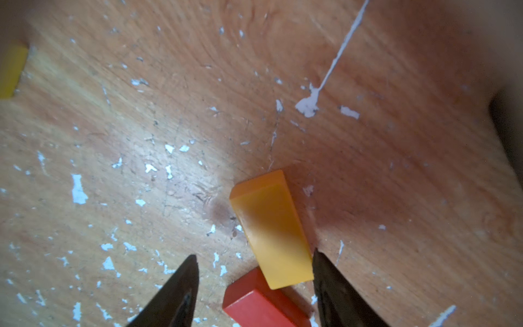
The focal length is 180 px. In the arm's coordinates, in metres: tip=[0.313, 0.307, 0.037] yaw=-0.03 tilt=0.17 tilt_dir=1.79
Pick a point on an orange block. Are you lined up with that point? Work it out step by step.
Orange block: pixel (271, 229)
Going straight down, the gripper lands at: (257, 255)
Offset right in the picture ≈ 0.008 m
Offset up in the picture ≈ 0.016 m
Picture right, in the arm's axes = (cos(yaw), sin(yaw)) = (cos(-0.03), sin(-0.03)) = (1.000, -0.030)
Picture up, in the arm's axes = (-sin(yaw), cos(yaw)) = (0.030, 1.000)
Move = offset right × picture right + offset up × picture up = 0.008 × (1.000, -0.030) + 0.016 × (0.030, 1.000) = (0.008, 0.016) m
Target = tip + move = (0.313, 0.307) + (0.008, 0.016) = (0.321, 0.323) m
Distance to move = √(0.008² + 0.016²) = 0.018 m
Lined up (within 0.02 m)? 0.018 < 0.02, so yes
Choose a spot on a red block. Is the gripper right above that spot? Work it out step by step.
Red block: pixel (255, 302)
Going straight down, the gripper lands at: (257, 255)
Offset right in the picture ≈ -0.001 m
Offset up in the picture ≈ -0.034 m
Picture right, in the arm's axes = (cos(yaw), sin(yaw)) = (cos(-0.03), sin(-0.03)) = (1.000, -0.030)
Picture up, in the arm's axes = (-sin(yaw), cos(yaw)) = (0.030, 1.000)
Move = offset right × picture right + offset up × picture up = -0.001 × (1.000, -0.030) + (-0.034) × (0.030, 1.000) = (-0.002, -0.034) m
Target = tip + move = (0.313, 0.307) + (-0.002, -0.034) = (0.311, 0.273) m
Distance to move = √((-0.002)² + (-0.034)²) = 0.034 m
Lined up (within 0.02 m)? 0.034 ≥ 0.02, so no
